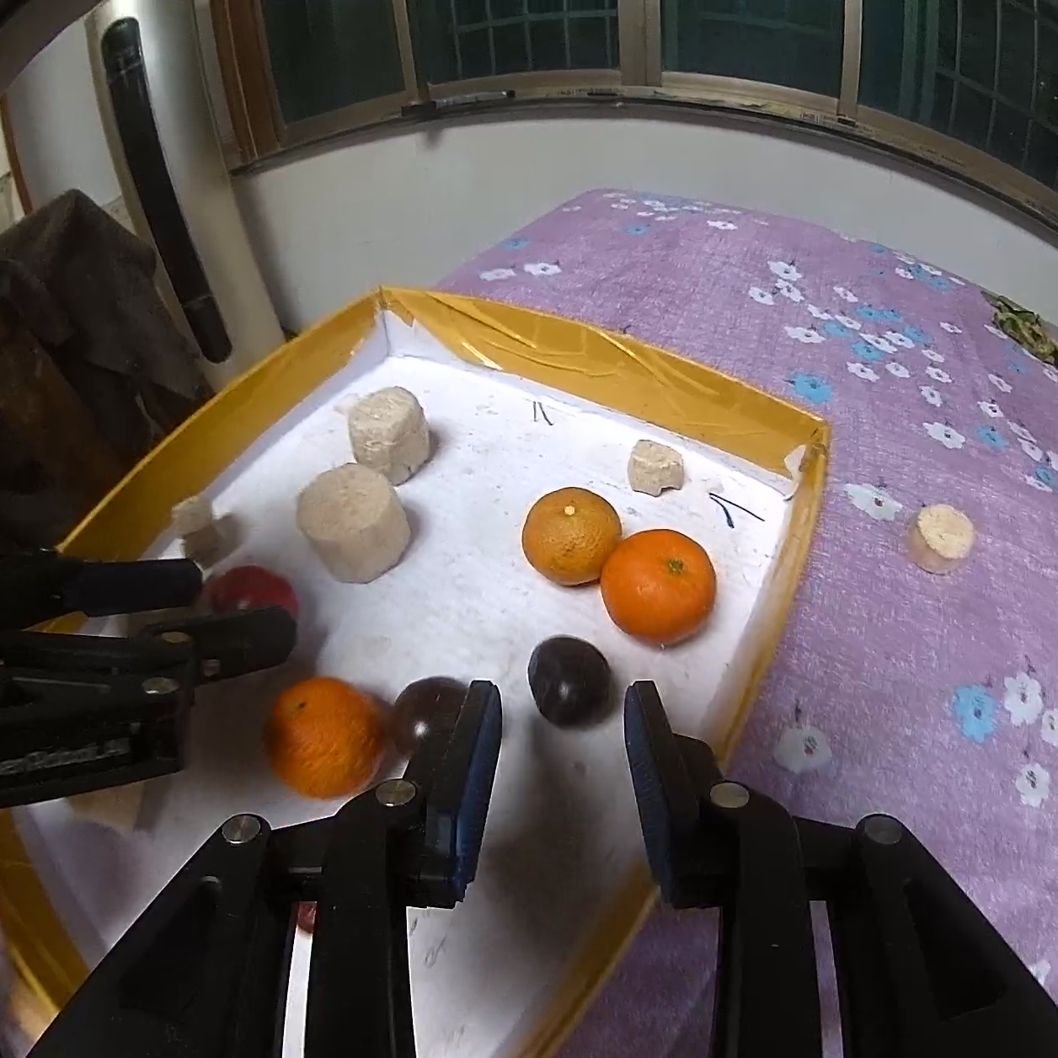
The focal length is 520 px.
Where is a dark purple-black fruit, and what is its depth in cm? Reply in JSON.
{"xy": [569, 675], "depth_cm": 13.7}
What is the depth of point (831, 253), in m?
0.368
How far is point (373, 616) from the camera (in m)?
0.169
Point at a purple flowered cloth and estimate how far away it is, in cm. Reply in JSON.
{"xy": [963, 708], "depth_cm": 13.7}
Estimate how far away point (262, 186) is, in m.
1.184
